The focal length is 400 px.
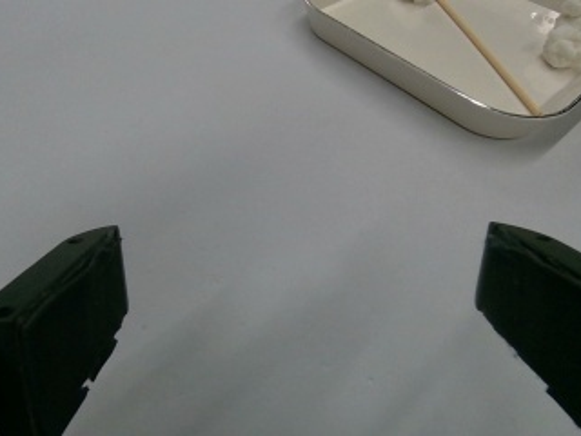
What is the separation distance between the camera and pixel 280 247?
146mm

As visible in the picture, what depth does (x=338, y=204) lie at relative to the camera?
160mm

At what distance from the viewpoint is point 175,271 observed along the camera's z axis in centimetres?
13.6

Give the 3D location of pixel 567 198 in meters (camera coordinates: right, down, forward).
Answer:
(0.114, -0.008, 0.172)

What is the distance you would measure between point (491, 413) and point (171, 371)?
9.5cm

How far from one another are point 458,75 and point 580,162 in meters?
0.071

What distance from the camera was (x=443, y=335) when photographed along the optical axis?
132 millimetres

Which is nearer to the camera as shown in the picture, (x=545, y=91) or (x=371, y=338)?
(x=371, y=338)

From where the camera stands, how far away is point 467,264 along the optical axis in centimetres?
14.9

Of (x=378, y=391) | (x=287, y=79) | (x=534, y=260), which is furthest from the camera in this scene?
(x=287, y=79)

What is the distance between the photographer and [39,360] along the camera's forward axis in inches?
2.27

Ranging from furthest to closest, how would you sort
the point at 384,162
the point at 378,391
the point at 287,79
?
the point at 287,79 > the point at 384,162 > the point at 378,391

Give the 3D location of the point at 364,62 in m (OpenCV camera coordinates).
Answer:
(0.038, -0.081, 0.209)

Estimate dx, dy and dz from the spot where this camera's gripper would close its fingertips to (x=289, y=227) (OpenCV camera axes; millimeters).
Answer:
(-1, -4, 37)

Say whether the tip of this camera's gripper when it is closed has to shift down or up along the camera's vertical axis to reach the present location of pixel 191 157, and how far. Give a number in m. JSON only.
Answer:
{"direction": "up", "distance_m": 0.034}

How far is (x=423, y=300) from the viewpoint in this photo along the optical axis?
0.139 m

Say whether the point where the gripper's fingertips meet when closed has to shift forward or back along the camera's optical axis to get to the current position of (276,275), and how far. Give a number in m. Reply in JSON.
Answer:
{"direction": "forward", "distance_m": 0.025}

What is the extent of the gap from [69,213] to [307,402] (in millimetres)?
110

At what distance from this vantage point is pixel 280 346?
0.125 metres

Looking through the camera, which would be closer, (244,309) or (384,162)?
(244,309)

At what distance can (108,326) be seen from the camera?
8.0 cm

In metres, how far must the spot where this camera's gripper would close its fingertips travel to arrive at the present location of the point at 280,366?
0.039

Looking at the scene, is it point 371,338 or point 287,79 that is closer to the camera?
point 371,338

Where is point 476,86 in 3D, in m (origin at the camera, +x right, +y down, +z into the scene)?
(0.095, -0.068, 0.209)

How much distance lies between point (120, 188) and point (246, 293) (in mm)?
69

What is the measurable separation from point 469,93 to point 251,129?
11.3cm

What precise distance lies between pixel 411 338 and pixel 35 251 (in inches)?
5.26
